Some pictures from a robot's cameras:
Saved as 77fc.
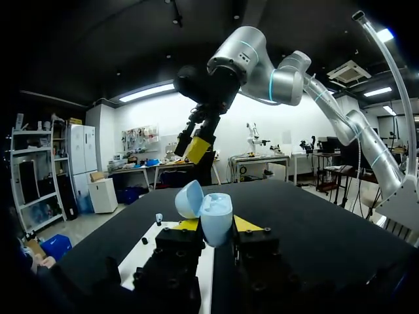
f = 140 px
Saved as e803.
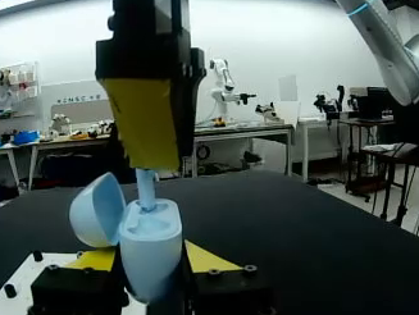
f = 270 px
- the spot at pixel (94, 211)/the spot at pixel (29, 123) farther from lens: The spot at pixel (29, 123).
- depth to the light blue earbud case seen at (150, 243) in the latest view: 0.10 m.
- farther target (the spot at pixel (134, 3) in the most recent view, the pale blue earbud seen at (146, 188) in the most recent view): The pale blue earbud seen at (146, 188) in the most recent view.
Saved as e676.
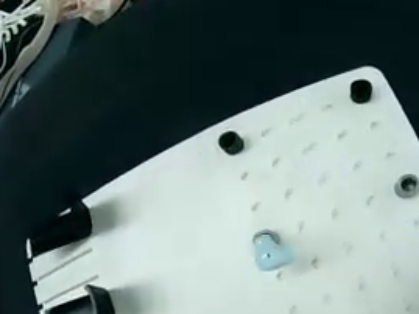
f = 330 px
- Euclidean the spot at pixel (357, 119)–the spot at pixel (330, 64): 0.05 m.
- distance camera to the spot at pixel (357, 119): 0.17 m.
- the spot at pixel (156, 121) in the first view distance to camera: 2.99 m.
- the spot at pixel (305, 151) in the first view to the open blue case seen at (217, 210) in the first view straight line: 3.13 m.
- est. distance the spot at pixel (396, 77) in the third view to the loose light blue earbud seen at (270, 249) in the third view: 0.14 m.
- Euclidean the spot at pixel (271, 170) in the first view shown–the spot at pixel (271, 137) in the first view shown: 0.78 m.
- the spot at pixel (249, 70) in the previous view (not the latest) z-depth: 3.12 m.
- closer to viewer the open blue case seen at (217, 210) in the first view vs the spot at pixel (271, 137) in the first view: The open blue case seen at (217, 210) in the first view.
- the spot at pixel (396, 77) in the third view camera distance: 0.18 m.
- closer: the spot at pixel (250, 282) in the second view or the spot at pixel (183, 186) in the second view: The spot at pixel (250, 282) in the second view.
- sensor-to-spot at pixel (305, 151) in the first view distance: 2.58 m.
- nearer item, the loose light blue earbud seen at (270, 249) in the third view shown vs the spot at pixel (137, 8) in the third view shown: The loose light blue earbud seen at (270, 249) in the third view shown.
